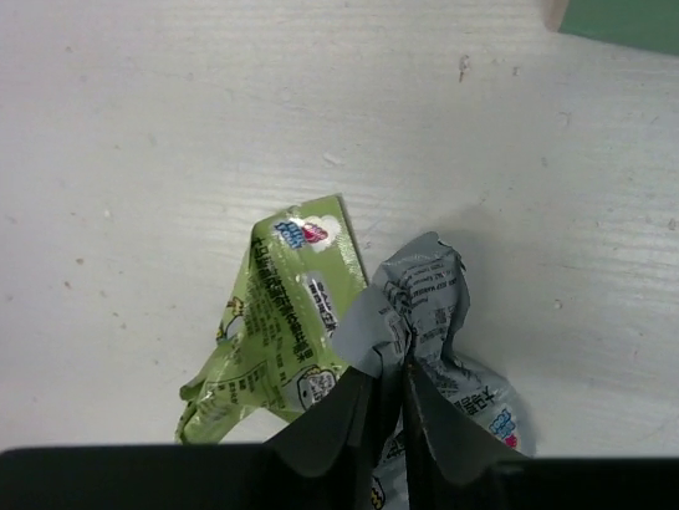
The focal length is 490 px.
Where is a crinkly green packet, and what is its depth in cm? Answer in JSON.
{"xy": [275, 327], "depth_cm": 17.2}
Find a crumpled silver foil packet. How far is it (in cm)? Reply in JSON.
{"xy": [424, 305], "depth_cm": 13.9}
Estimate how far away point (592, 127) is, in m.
0.138
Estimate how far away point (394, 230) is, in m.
0.164
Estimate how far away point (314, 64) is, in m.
0.150
